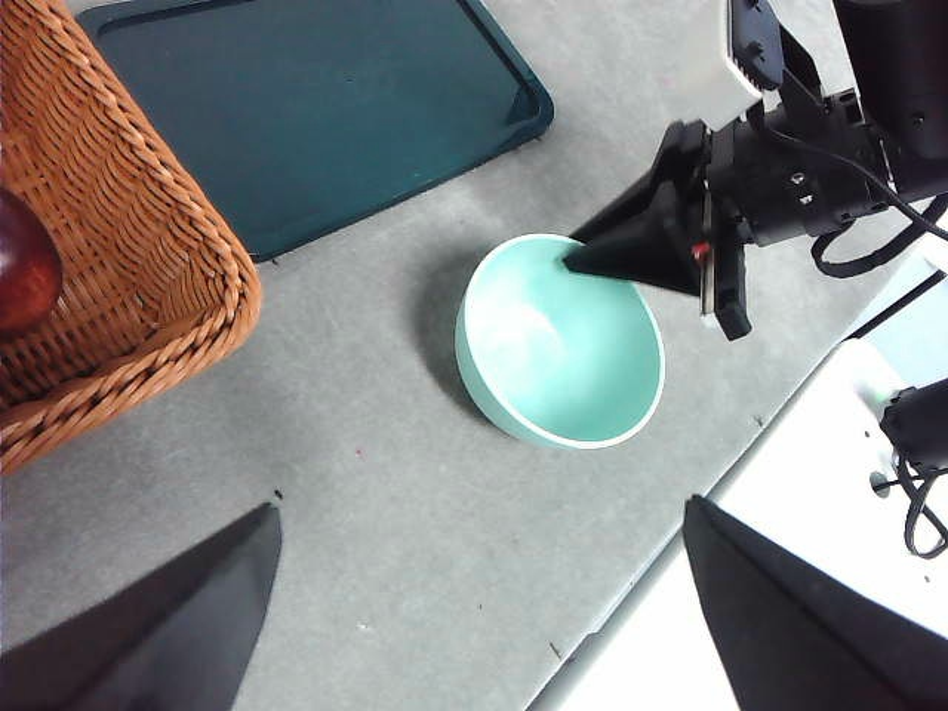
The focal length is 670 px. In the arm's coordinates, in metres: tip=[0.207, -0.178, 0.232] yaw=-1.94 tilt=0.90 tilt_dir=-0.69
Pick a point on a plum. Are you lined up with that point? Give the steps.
Plum: pixel (22, 259)
Where the gripper would land, going straight down: (312, 634)
Gap right in the image ≈ -0.129 m
Gap up in the image ≈ 0.116 m
Image right, in the arm's axes = (cos(yaw), sin(yaw)) = (cos(-1.94), sin(-1.94)) = (-0.361, -0.933)
Image up, in the arm's axes = (-sin(yaw), cos(yaw)) = (0.933, -0.361)
Move = gap right * image right + gap up * image up = -0.129 * (-0.361, -0.933) + 0.116 * (0.933, -0.361) = (0.155, 0.078) m
Goal = tip + move = (0.207, -0.178) + (0.155, 0.078) = (0.362, -0.100) m
Distance to move = sqrt(0.155^2 + 0.078^2) = 0.174 m
Lined up (within 0.02 m)? 0.174 >= 0.02, so no
